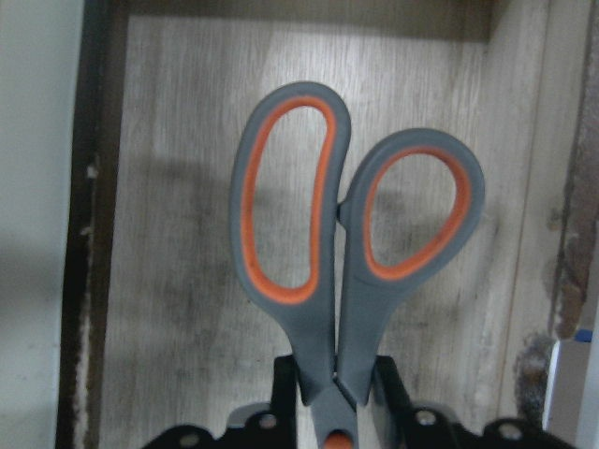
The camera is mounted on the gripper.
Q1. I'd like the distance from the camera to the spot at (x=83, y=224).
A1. Roughly 130 mm.

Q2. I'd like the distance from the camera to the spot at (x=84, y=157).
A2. Roughly 128 mm.

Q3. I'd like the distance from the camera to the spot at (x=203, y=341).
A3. Roughly 218 mm.

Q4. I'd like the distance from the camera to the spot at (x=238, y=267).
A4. Roughly 132 mm.

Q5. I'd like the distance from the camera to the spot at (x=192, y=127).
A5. Roughly 207 mm.

